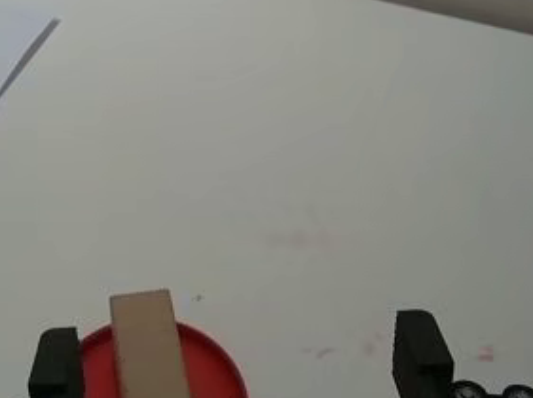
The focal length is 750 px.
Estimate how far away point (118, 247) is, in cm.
28.7
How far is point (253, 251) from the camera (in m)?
0.292
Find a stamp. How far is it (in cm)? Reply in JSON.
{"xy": [148, 383], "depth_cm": 20.1}
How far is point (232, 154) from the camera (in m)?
0.332
